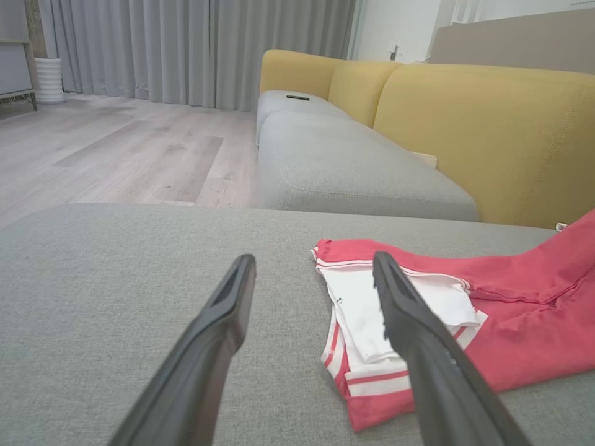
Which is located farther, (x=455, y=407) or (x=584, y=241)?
(x=584, y=241)

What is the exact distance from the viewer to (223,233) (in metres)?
0.389

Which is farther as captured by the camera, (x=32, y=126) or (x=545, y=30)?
(x=32, y=126)

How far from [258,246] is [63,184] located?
4.477 ft

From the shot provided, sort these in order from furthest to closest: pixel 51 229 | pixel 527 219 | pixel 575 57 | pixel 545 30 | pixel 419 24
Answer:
pixel 419 24 > pixel 545 30 > pixel 575 57 > pixel 527 219 > pixel 51 229

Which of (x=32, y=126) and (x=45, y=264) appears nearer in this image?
(x=45, y=264)

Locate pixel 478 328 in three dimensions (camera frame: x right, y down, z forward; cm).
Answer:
(16.5, 9.6, 26.2)

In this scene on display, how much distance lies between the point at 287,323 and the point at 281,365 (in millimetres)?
40

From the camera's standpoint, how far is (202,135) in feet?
7.736

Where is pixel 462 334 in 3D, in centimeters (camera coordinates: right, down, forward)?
(14.3, 9.7, 24.9)

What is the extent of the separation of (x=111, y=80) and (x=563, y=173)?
4.033 meters

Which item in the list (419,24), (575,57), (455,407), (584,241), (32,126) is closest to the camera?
(455,407)

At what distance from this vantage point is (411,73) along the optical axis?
1.360 metres

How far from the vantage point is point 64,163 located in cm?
152.1

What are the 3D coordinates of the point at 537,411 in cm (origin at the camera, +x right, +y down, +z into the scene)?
(18.5, 14.6, 21.1)

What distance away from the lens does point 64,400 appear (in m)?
0.190

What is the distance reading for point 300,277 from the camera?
31.7 cm

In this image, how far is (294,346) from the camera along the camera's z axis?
0.241 m

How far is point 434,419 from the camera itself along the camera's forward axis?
5.7cm

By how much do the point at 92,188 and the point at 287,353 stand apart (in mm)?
1407

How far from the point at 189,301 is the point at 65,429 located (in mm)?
120

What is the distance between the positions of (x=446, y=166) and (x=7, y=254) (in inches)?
42.45

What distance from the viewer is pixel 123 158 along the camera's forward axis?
5.515 feet
